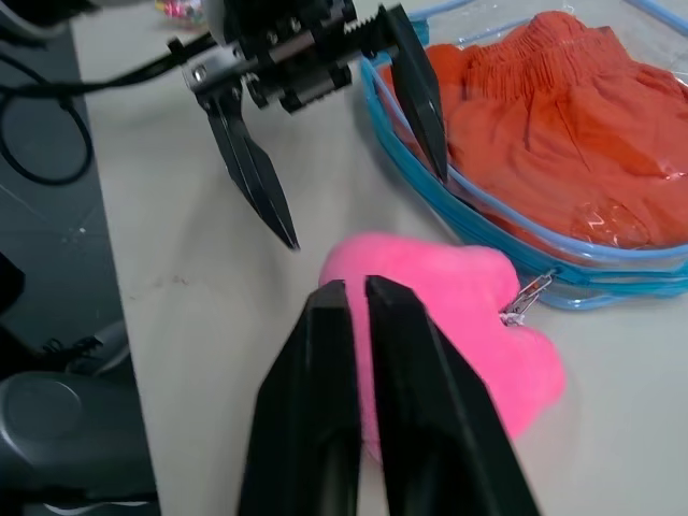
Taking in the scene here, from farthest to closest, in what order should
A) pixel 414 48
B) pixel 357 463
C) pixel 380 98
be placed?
pixel 380 98
pixel 414 48
pixel 357 463

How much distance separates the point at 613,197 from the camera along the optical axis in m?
0.221

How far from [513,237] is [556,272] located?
0.025 metres

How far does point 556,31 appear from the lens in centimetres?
28.1

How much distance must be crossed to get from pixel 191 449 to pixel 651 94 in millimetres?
329

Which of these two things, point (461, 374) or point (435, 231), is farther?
point (435, 231)

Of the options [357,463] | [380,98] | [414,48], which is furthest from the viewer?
[380,98]

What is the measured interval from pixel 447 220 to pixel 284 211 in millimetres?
98

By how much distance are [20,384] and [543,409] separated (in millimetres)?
358

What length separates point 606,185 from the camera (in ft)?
0.741

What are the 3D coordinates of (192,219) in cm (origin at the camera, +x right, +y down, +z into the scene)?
(-9.1, -2.4, 26.6)

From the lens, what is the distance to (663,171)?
223 millimetres

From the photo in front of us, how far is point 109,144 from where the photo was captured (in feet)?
1.026

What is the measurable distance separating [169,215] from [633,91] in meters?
0.303

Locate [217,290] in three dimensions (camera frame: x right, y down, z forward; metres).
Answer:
(-0.067, 0.018, 0.235)

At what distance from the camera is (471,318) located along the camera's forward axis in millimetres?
153

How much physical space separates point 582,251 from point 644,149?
0.090 meters

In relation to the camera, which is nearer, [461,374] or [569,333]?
[461,374]

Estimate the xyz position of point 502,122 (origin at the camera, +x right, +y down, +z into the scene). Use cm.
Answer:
(10.2, -8.4, 26.2)

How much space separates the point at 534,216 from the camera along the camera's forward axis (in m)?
0.217

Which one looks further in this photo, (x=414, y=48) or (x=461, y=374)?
(x=414, y=48)

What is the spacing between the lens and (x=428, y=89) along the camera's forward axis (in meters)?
0.176

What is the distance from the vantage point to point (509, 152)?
0.816ft
